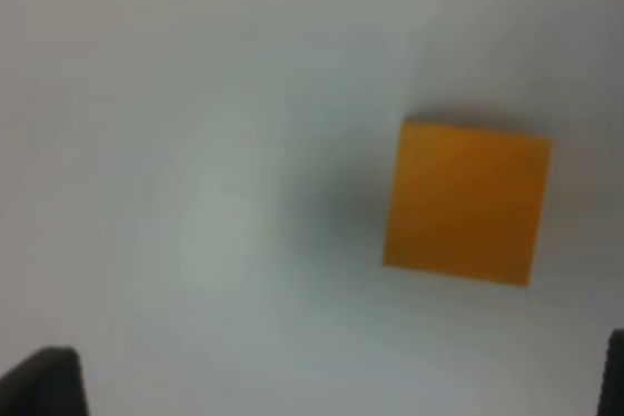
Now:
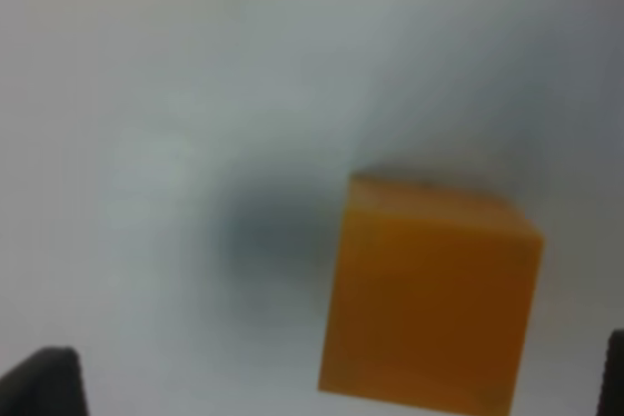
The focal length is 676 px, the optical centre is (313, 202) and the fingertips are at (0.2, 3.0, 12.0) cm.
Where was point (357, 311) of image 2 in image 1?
[411, 203]
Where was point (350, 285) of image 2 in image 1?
[406, 183]
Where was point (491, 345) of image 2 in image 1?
[512, 226]
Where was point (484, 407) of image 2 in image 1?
[508, 275]
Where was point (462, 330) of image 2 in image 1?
[490, 215]
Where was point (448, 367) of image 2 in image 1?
[481, 244]
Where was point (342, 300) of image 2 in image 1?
[400, 195]
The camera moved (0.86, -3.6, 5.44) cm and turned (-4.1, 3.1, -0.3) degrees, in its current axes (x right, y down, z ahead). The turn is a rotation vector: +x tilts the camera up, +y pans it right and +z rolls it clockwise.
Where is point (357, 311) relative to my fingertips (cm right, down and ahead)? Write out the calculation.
In image 1: (411, 203)
Lens distortion: small
With the camera's turn undone = (411, 203) rotated by (4.1, -3.1, 0.3) degrees = (374, 155)
Parallax in y = 155 − 311 = -156 px
Pixels from centre = 155 − 202 = -47 px
Depth = (focal length × move down − pixels from centre × move ahead) / parallax = (676 × (-3.6) − (-47) × 5.44) / (-156) = (-2433.6 − (-255.68)) / (-156) = -2177.92 / (-156) = 14.0 cm
Right of the camera = (x − centre x) × depth / focal length = (357 − 313) × 14.0 / 676 = 0.9 cm
Down from the camera = (y − centre y) × depth / focal length = (311 − 202) × 14.0 / 676 = 2.3 cm
From the fingertips = (right, down, depth) − fingertips = (0.9, 2.3, 14.0) − (0.2, 3.0, 12.0) = (0.7, -0.7, 2.0) cm
Between the fingers? no
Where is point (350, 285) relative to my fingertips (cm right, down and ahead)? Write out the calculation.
In image 1: (406, 183)
Lens distortion: small
With the camera's turn undone = (406, 183) rotated by (4.1, -3.1, 0.3) degrees = (370, 135)
Parallax in y = 135 − 285 = -150 px
Pixels from centre = 135 − 202 = -67 px
Depth = (focal length × move down − pixels from centre × move ahead) / parallax = (676 × (-3.6) − (-67) × 5.44) / (-150) = (-2433.6 − (-364.48)) / (-150) = -2069.12 / (-150) = 13.8 cm
Right of the camera = (x − centre x) × depth / focal length = (350 − 313) × 13.8 / 676 = 0.8 cm
Down from the camera = (y − centre y) × depth / focal length = (285 − 202) × 13.8 / 676 = 1.7 cm
From the fingertips = (right, down, depth) − fingertips = (0.8, 1.7, 13.8) − (0.2, 3.0, 12.0) = (0.6, -1.3, 1.8) cm
Between the fingers? no
